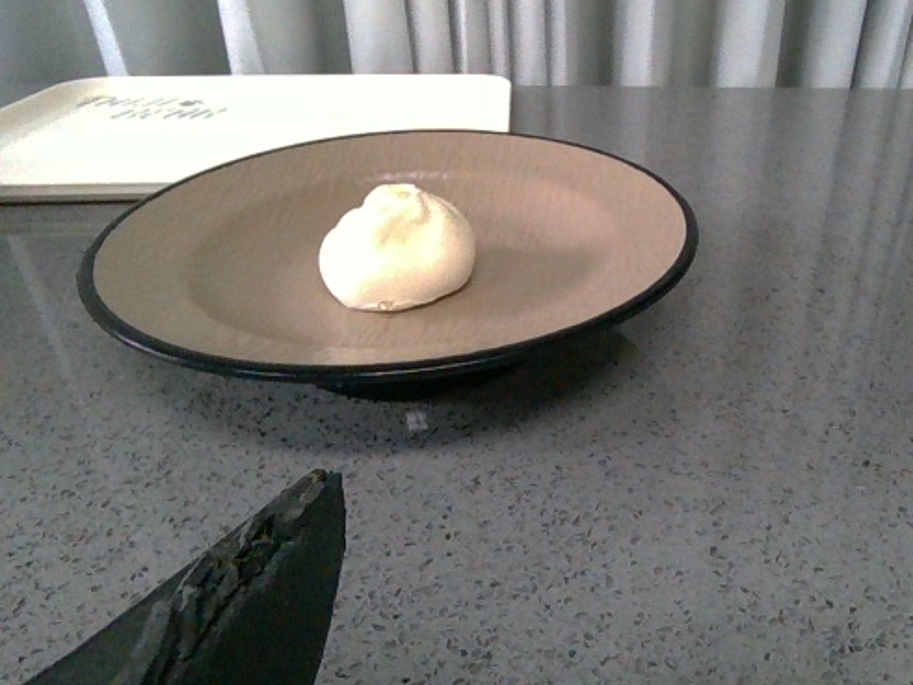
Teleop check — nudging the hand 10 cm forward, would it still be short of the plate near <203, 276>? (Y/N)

Y

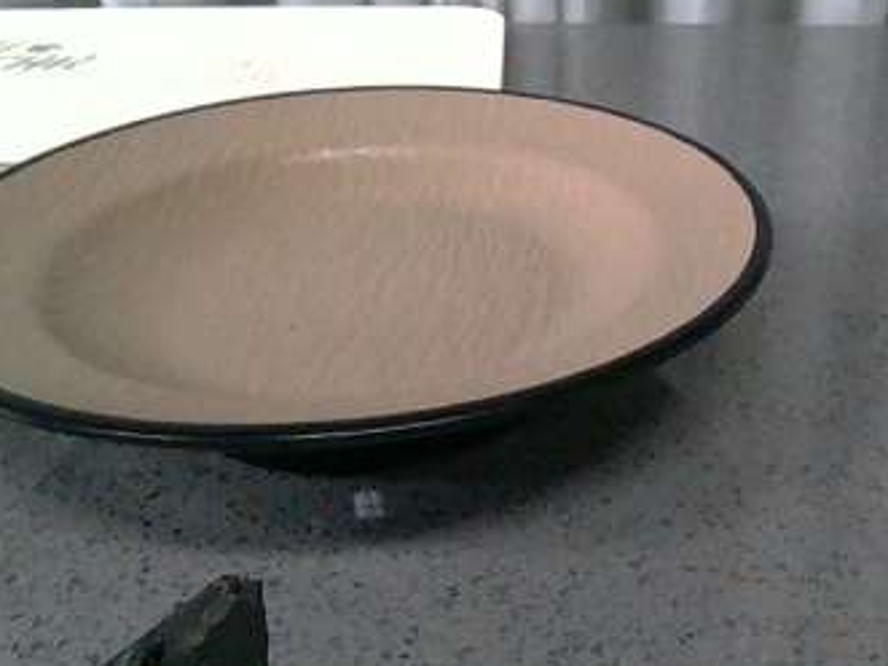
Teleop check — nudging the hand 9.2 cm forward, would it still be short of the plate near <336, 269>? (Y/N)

Y

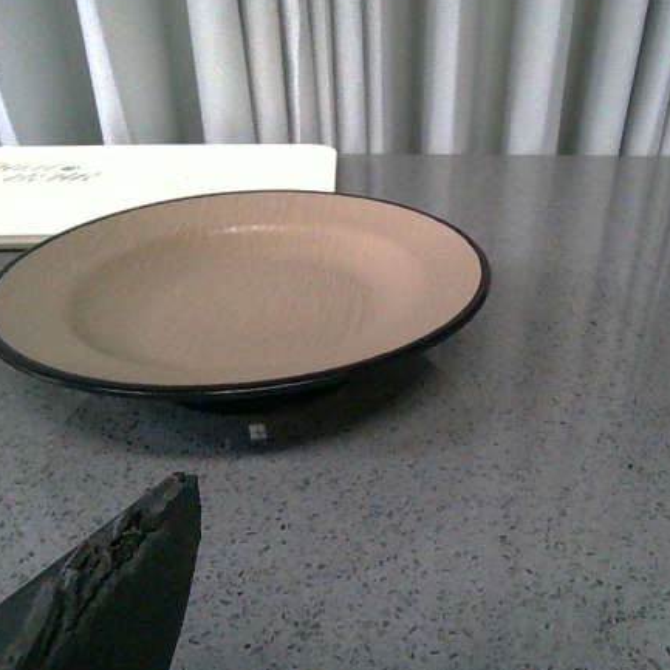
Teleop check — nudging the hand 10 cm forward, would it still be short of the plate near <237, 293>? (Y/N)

Y

